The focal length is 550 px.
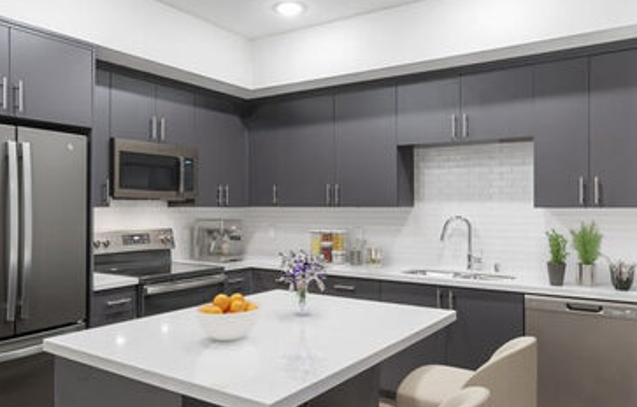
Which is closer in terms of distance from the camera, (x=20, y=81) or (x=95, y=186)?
(x=20, y=81)

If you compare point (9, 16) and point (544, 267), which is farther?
point (544, 267)

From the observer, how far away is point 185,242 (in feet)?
15.5

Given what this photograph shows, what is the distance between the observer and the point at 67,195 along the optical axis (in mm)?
3064

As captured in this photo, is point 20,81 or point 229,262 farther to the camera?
point 229,262

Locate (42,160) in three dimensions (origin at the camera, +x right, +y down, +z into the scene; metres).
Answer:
(-1.53, -0.24, 2.94)

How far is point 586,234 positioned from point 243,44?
9.87 feet

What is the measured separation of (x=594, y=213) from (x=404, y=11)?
1.89 meters

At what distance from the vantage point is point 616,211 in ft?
12.2

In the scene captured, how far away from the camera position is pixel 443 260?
4358 millimetres

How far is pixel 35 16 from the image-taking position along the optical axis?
3052mm

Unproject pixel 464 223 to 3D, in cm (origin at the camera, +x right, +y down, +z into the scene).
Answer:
(110, 16, 429)

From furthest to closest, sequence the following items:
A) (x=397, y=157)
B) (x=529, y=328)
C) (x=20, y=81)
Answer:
(x=397, y=157)
(x=529, y=328)
(x=20, y=81)

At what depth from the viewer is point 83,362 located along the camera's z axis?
70.2 inches

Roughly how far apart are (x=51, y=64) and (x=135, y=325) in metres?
1.73

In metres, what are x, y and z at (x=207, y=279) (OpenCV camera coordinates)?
(-0.85, 0.58, 4.13)

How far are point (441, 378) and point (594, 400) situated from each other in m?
1.47

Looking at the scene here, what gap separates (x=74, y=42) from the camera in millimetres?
3183

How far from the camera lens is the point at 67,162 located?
10.1ft

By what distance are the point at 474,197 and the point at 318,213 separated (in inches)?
54.9

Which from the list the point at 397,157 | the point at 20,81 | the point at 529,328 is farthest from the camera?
the point at 397,157

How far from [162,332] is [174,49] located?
2.54 m

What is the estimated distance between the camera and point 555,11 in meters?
3.42
